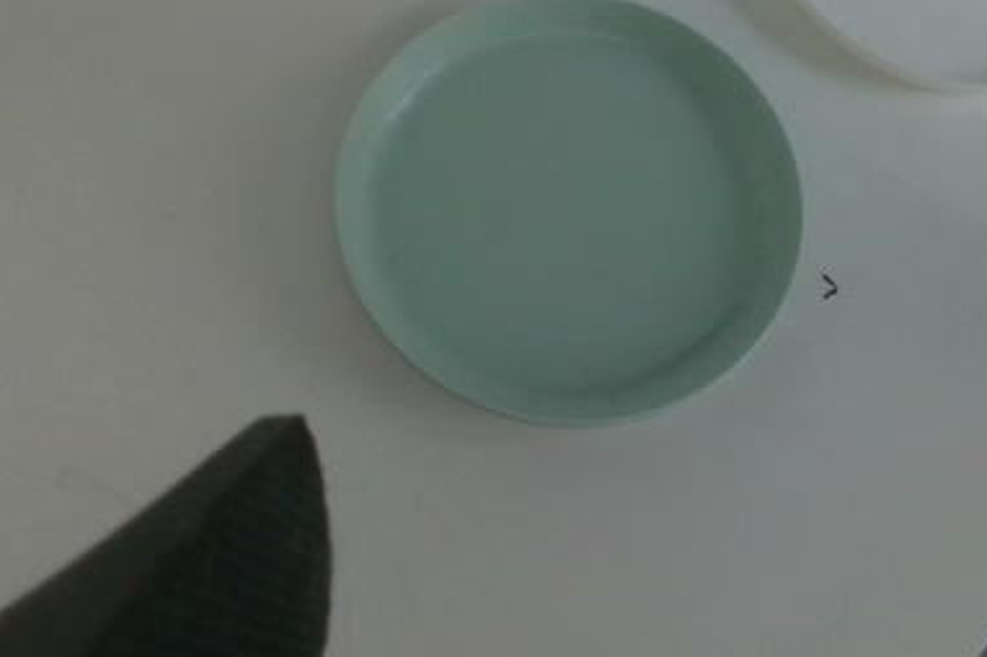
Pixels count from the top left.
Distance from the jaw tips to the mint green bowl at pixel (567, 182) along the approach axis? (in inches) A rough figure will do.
14in.
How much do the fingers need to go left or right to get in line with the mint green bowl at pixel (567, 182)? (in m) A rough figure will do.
Left 0.04m.
